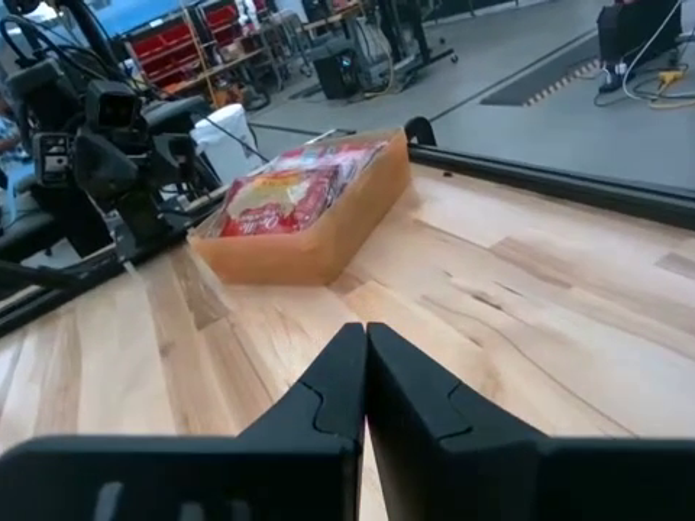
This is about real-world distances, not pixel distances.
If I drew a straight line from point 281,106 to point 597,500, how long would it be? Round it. 19 ft.
